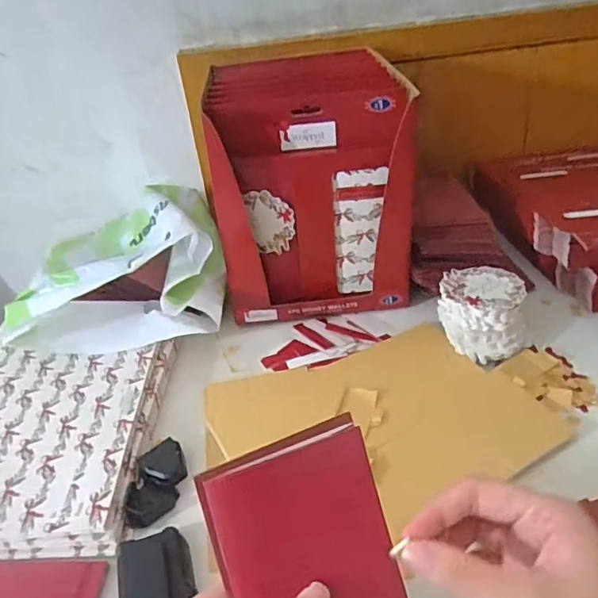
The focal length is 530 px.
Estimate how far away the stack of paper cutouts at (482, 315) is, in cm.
53.8
